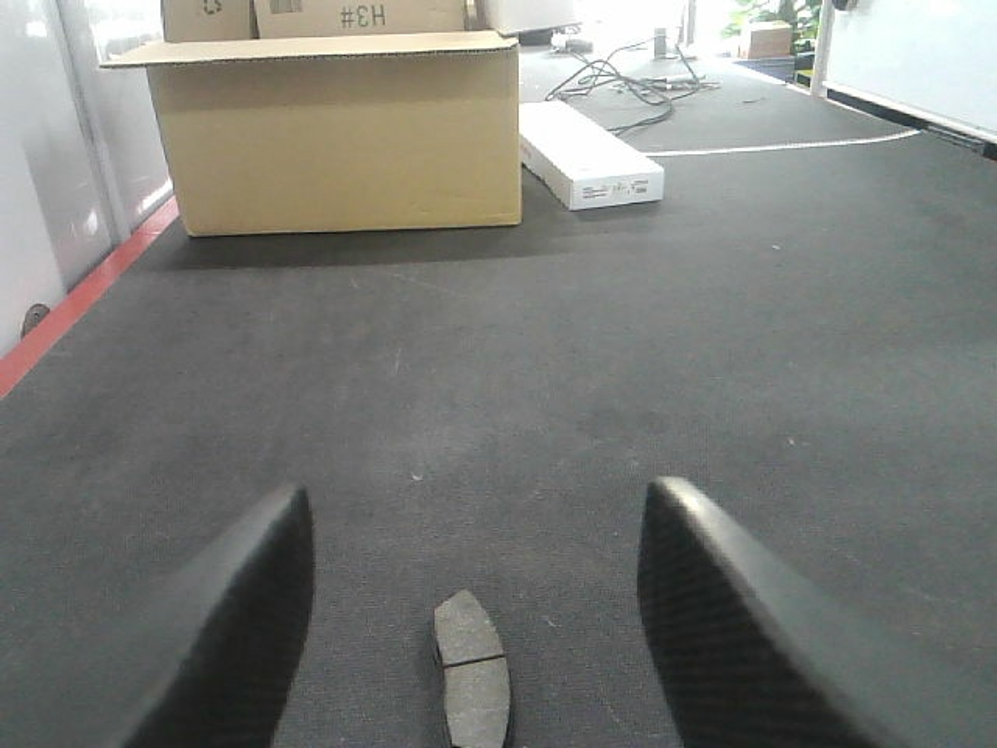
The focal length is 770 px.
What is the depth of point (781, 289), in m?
0.819
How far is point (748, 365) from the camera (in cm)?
67.4
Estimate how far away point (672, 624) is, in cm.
10.7
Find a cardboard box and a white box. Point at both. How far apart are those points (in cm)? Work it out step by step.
Cardboard box: pixel (345, 133), depth ≈ 97.3 cm
White box: pixel (580, 159), depth ≈ 115.8 cm
Difference across the image ≈ 32.0 cm
Depth difference = 115.8 - 97.3 = 18.5 cm
Distance = √(difference across the image² + depth difference²) = √(32.0² + 18.5²) = 37.0 cm
